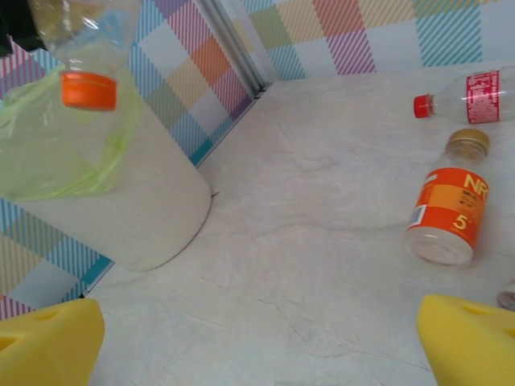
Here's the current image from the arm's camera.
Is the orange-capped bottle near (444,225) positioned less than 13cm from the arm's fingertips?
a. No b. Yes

a. No

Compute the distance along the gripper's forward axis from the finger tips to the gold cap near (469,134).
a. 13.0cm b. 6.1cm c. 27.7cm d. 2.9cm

c. 27.7cm

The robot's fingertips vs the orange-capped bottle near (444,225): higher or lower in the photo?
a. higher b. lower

b. lower

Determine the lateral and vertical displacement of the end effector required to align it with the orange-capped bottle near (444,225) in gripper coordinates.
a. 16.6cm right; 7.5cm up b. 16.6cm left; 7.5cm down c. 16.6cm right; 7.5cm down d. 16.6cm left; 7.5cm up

c. 16.6cm right; 7.5cm down

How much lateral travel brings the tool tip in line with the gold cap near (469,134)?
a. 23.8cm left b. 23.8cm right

b. 23.8cm right

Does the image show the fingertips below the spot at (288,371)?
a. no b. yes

a. no

